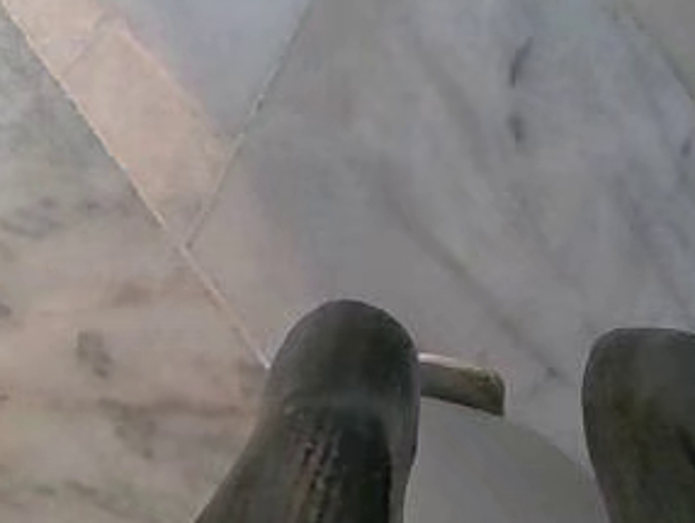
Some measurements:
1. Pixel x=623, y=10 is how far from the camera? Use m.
Looks like 0.649 metres.
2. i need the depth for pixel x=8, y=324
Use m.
That's 0.649 metres.
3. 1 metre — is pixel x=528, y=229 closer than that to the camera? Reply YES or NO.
YES
